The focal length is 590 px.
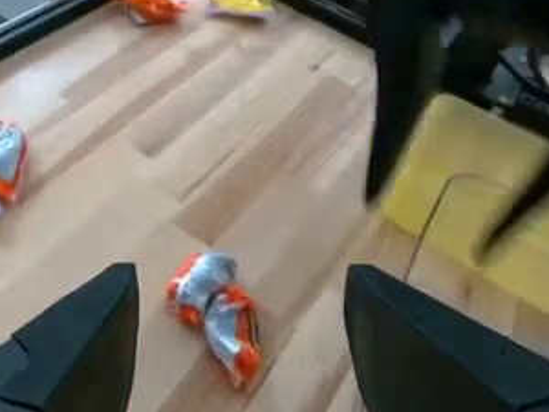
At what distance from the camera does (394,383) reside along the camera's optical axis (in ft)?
0.294

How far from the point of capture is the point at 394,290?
0.314ft

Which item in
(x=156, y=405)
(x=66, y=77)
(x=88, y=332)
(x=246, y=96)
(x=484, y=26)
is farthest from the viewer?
(x=246, y=96)

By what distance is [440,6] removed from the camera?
22.5 cm

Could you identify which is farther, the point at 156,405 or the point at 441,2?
the point at 156,405

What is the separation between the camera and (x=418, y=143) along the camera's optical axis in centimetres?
51.7

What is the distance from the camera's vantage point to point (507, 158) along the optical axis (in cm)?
53.9

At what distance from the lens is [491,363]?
0.073 meters

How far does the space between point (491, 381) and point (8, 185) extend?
0.422m

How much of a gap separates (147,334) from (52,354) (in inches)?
13.55

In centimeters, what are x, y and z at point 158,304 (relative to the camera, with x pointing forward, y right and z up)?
(41.6, -8.3, -7.0)

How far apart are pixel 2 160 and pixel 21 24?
199 mm

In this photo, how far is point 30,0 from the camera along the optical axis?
210.5 centimetres

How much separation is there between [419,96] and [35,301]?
284 millimetres

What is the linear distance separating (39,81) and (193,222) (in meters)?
0.209

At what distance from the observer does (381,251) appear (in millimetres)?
510

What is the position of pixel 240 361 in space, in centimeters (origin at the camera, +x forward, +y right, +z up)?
(38.8, -2.3, -10.1)

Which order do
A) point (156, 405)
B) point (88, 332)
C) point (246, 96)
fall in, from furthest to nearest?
point (246, 96) → point (156, 405) → point (88, 332)

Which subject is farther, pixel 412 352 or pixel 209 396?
pixel 209 396

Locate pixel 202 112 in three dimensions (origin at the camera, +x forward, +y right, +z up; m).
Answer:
(0.565, -0.071, 0.090)

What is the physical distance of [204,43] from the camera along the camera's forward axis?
64.0cm

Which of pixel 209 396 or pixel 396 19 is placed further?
pixel 209 396
